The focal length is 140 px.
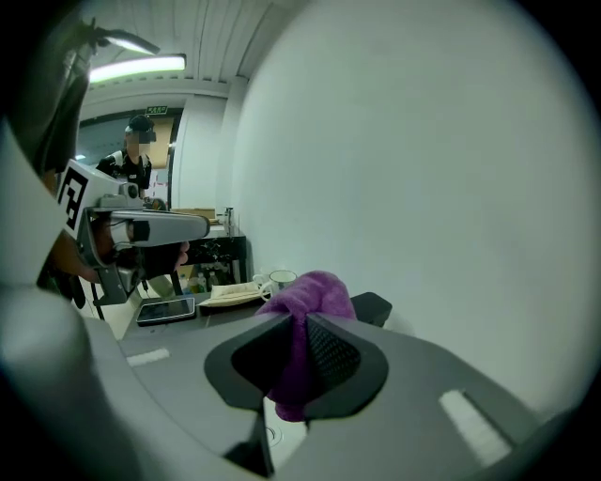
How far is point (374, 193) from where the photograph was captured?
0.201 m

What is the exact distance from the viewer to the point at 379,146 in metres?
0.179

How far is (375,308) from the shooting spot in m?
0.147

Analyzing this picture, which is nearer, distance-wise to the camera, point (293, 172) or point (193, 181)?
point (293, 172)

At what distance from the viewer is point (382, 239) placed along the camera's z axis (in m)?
0.197

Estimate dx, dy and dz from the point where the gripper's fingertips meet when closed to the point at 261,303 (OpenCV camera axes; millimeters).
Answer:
(-112, 137, 288)

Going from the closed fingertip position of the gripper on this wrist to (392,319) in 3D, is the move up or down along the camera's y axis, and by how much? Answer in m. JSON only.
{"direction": "down", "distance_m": 0.072}

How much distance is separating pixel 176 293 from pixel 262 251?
0.588m

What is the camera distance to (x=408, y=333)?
16.0 centimetres

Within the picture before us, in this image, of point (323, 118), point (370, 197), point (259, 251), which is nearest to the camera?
point (370, 197)

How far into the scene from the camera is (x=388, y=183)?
0.180 meters

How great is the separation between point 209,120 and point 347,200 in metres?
2.414

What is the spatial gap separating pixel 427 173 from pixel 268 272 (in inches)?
17.08

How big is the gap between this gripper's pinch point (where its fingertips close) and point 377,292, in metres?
0.168

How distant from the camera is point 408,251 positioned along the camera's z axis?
0.165 m

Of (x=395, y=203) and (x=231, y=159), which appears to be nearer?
(x=395, y=203)

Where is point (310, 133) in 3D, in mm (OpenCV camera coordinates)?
(22, -269, 311)

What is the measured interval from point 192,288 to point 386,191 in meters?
1.185

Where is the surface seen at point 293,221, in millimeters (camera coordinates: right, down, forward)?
(-24, -55, 408)

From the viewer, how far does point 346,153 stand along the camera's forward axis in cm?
23.4

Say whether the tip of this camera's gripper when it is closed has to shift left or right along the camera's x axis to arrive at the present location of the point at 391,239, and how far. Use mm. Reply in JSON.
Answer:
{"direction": "right", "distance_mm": 137}

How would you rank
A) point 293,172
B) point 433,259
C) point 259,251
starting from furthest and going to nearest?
1. point 259,251
2. point 293,172
3. point 433,259

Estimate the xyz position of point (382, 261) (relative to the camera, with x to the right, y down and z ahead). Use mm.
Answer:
(124, 33, 199)

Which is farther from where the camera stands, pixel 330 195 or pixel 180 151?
pixel 180 151

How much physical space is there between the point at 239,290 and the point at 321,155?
43.5 cm

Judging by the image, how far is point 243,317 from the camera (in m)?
0.332

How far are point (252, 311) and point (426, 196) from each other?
44.5 cm
